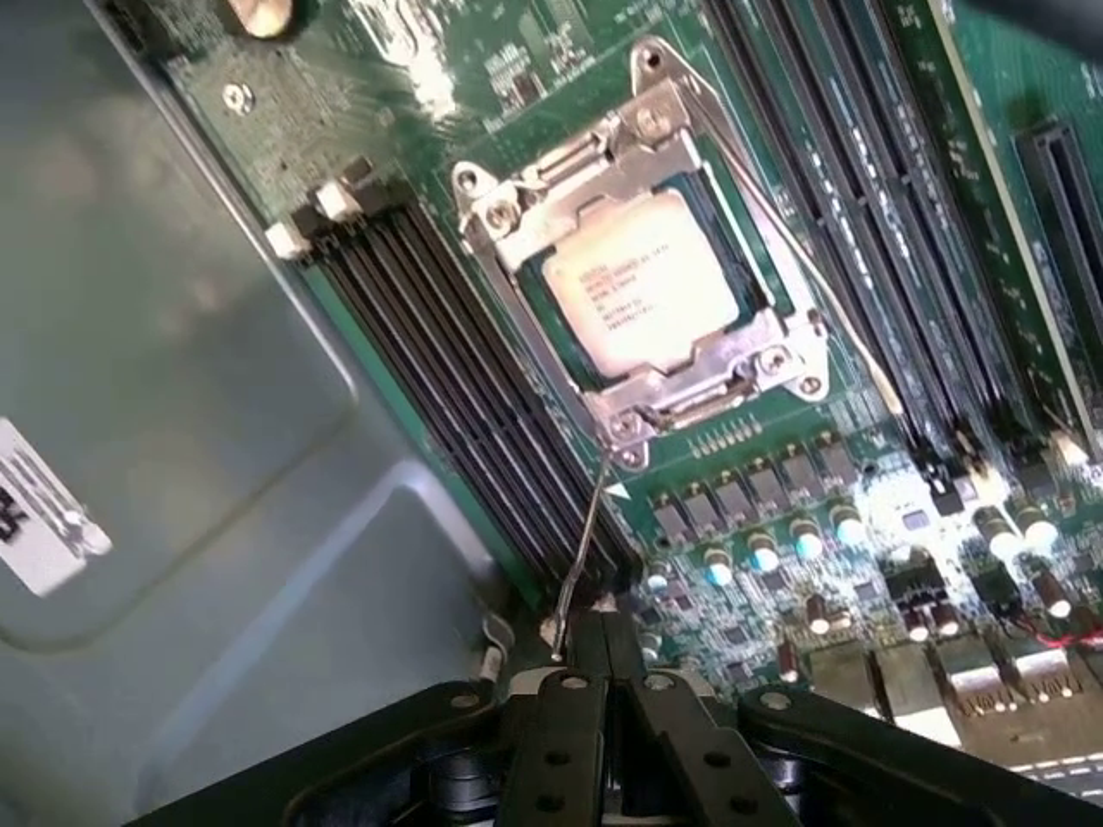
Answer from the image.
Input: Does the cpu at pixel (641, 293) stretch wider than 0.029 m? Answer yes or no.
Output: Yes
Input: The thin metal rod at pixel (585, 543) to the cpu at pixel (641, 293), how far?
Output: 0.085 m
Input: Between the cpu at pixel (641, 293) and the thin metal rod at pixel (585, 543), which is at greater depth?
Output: That's the thin metal rod.
